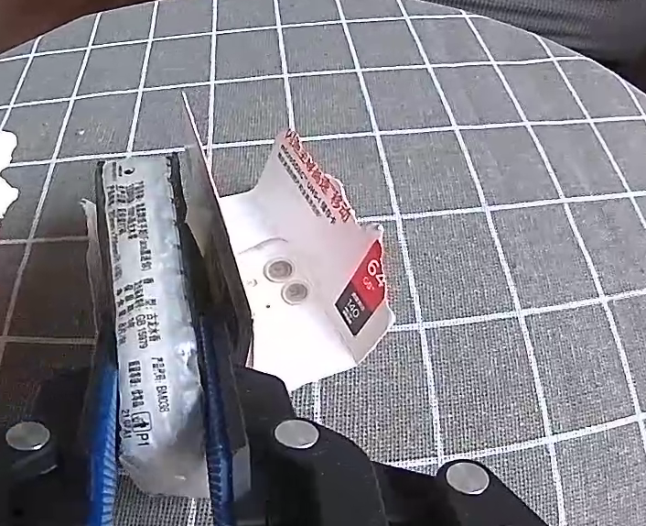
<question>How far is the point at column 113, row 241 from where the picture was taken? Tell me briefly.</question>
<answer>Close to 11.6 centimeters.</answer>
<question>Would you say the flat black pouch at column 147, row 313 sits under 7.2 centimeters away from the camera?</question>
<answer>No.</answer>
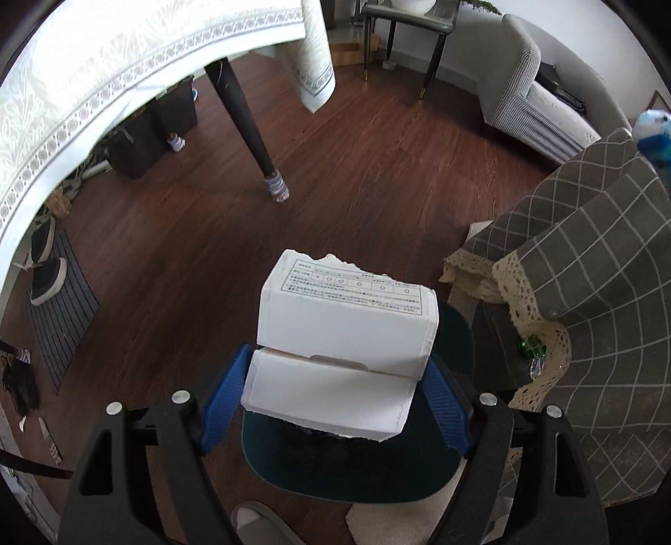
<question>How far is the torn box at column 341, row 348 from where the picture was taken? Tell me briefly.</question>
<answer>Close to 10.6 centimeters.</answer>
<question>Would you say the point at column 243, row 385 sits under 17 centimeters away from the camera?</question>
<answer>Yes.</answer>
